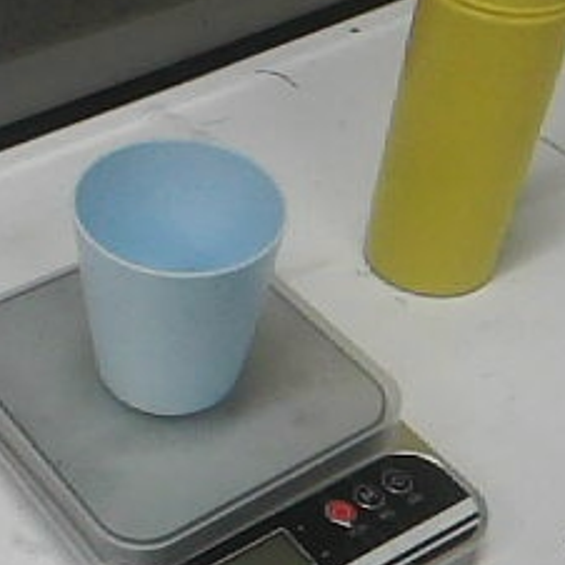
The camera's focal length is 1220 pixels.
With the gripper opened to 30 millimeters, will the cup @ x=181, y=218 fit between the fingers? Format: JSON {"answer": false}
Longest side of the cup @ x=181, y=218 — how long in millimeters? No need to be exact. Format: JSON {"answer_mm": 100}
